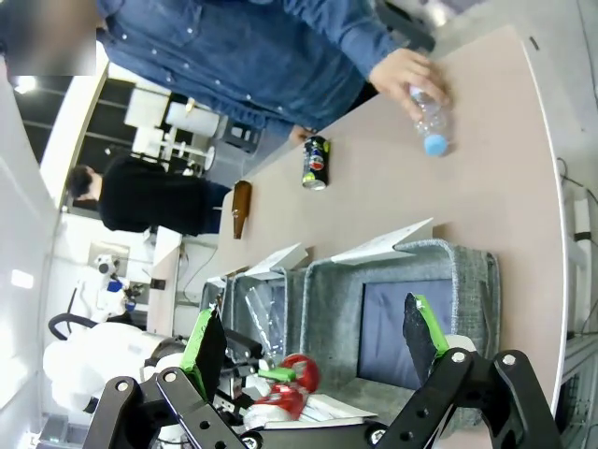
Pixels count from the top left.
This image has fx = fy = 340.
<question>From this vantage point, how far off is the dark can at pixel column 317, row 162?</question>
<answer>around 0.719 meters</answer>
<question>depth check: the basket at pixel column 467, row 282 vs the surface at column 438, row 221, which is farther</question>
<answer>the surface at column 438, row 221</answer>
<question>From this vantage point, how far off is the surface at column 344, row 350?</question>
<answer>around 0.548 meters</answer>
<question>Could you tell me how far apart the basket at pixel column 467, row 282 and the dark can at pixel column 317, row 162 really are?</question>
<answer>around 0.469 meters</answer>
